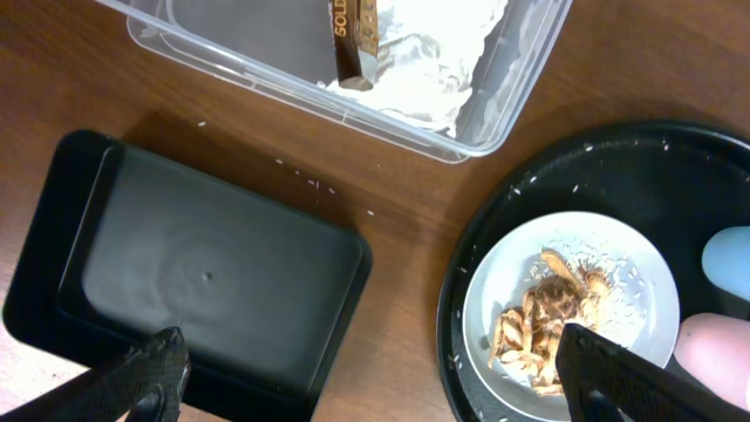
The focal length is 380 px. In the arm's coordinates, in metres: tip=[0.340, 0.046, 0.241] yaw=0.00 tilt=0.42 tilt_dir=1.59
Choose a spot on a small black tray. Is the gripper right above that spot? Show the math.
Small black tray: at (162, 250)
Spot straight below the gripper: (376, 239)
Error right in the picture ≈ -0.197 m
Error up in the picture ≈ -0.013 m
Picture right, in the arm's axes = (cos(yaw), sin(yaw)) = (cos(0.00), sin(0.00)) = (1.000, 0.000)
Picture up, in the arm's axes = (-sin(yaw), cos(yaw)) = (0.000, 1.000)
Move = error right · picture right + error up · picture up = -0.197 · (1.000, 0.000) + (-0.013) · (0.000, 1.000) = (-0.197, -0.013) m
Goal = tip + move = (0.340, 0.046) + (-0.197, -0.013) = (0.143, 0.033) m
Distance to move = √((-0.197)² + (-0.013)²) = 0.197 m
Lined up (within 0.02 m)? 0.197 ≥ 0.02, so no
